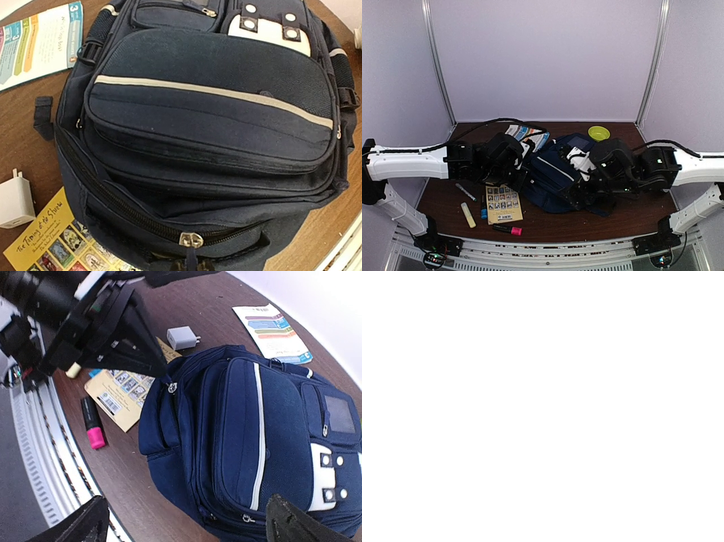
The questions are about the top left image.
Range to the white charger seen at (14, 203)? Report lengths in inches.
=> Around 8.4in.
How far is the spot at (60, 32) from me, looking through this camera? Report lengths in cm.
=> I'd say 33.3cm.
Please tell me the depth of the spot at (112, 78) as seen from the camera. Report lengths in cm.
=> Its depth is about 20.4cm.
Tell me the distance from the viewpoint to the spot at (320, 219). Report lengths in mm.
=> 262mm.
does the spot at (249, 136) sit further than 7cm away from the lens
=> yes
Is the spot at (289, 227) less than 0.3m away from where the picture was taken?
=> yes
